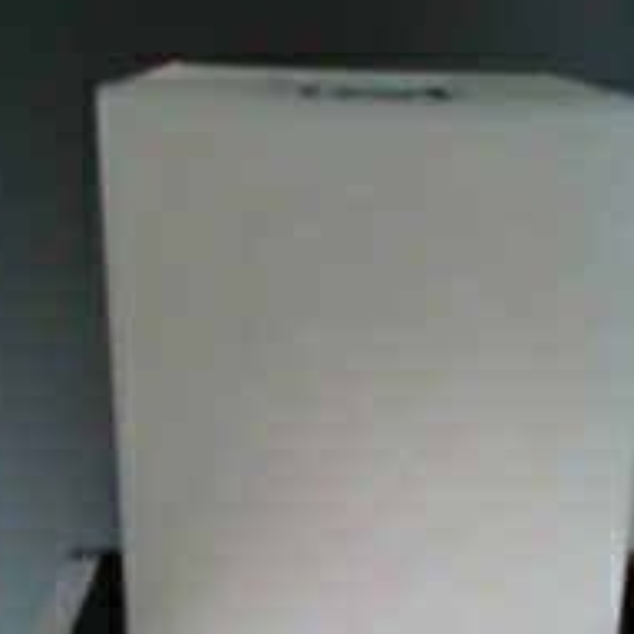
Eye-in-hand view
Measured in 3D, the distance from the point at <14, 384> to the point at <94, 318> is 3.8 cm.
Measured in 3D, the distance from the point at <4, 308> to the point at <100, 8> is 8.1 cm.
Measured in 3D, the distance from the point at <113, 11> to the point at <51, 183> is 4.7 cm.
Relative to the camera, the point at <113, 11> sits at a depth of 20.0 cm.
